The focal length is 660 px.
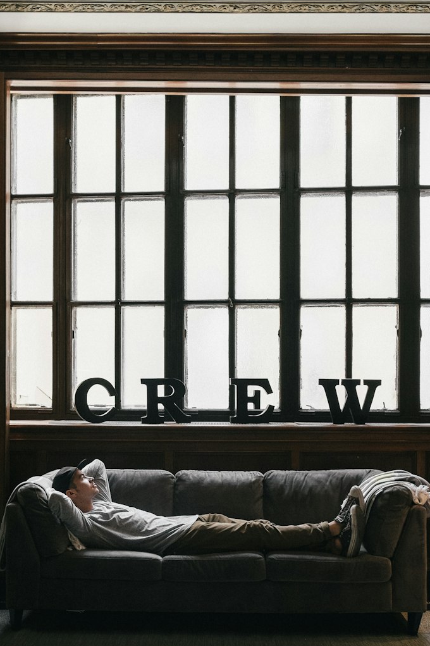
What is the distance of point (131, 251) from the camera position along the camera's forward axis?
453cm

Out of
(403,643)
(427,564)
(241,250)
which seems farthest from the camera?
(241,250)

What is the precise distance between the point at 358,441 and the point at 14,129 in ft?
10.2

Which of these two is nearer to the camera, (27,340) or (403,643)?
(403,643)

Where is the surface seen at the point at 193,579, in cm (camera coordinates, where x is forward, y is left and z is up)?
(326, 11, -128)

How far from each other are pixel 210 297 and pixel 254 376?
2.01 ft

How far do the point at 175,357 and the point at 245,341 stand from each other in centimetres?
48

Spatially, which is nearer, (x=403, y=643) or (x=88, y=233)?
(x=403, y=643)

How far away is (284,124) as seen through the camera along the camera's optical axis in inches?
177

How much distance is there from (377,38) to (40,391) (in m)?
3.11

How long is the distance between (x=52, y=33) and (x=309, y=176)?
184 centimetres

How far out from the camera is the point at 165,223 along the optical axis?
4.51 metres

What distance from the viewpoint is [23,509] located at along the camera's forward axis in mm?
3337

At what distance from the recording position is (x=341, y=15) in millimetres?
3798

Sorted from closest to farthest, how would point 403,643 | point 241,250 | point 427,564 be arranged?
point 403,643 < point 427,564 < point 241,250

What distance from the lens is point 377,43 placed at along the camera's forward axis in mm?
4022

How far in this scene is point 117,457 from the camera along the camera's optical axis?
13.5 ft

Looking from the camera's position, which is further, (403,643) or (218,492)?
(218,492)

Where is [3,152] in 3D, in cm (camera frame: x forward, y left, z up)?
(410, 130, 105)

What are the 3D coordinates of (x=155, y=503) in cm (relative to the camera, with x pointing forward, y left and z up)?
(382, 34, -105)

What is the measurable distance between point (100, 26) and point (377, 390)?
2.85 meters

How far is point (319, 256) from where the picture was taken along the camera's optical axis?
4460mm

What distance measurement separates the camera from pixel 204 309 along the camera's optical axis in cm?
449
